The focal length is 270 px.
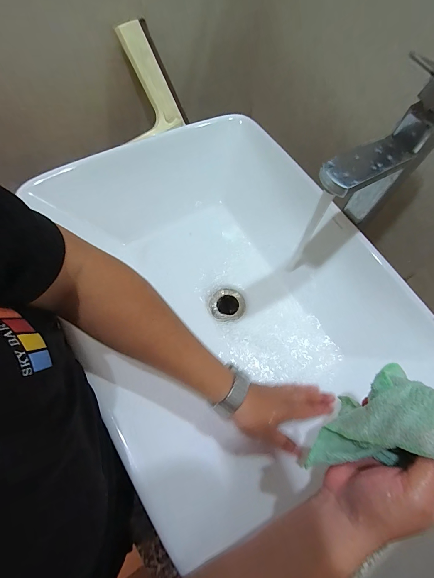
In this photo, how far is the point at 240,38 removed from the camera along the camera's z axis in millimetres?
544

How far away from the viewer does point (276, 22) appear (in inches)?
20.42

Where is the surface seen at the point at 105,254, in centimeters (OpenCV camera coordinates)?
(-10.7, -3.3, 27.8)

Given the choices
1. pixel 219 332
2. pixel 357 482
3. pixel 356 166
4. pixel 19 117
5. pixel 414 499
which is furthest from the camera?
pixel 19 117

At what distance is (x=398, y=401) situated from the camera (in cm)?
19.3

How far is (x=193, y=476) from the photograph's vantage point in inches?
12.19

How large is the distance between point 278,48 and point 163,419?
0.679 meters

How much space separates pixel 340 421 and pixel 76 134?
62.8 cm

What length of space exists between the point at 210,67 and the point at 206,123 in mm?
158

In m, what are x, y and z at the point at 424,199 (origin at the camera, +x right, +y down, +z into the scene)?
(0.324, -0.139, 0.407)

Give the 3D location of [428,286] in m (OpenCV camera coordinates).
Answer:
(0.384, -0.003, 0.469)

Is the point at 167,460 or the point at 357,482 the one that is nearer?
the point at 357,482

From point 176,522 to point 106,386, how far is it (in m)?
0.158

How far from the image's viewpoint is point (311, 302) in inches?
18.06

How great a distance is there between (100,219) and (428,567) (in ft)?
2.138

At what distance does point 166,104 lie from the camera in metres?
0.505

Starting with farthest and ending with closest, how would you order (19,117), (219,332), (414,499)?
(19,117), (219,332), (414,499)

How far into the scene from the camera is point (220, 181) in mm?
518

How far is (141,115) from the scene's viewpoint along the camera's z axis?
55.0 cm

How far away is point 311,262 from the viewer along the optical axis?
46.0 centimetres

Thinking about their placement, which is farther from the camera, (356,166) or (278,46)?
(278,46)

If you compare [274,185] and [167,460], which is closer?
[167,460]

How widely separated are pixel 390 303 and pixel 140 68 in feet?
1.779
